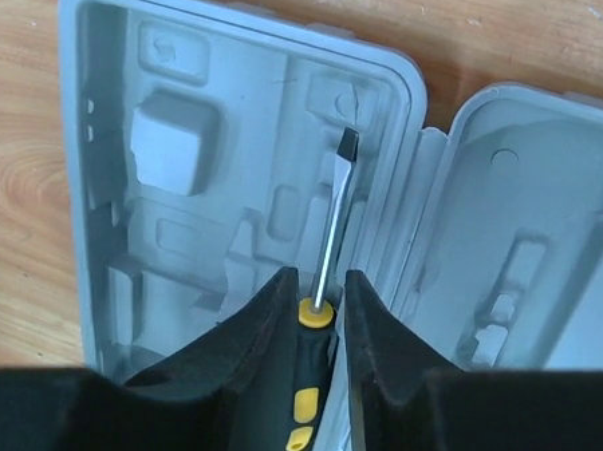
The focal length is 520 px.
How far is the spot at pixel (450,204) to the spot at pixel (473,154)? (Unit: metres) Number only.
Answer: 0.020
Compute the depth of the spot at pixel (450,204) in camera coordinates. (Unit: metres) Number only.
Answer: 0.171
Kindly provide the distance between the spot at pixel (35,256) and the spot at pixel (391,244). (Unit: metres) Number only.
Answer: 0.186
